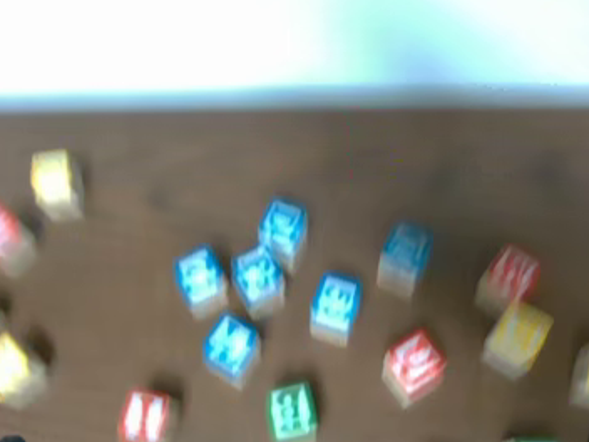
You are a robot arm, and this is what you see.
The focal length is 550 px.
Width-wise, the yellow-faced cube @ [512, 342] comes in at 3.3 cm.
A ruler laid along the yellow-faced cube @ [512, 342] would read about 5.3 cm.
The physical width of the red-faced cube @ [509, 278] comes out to 3.2 cm.
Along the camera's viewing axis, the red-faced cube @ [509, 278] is 38.8 cm out.
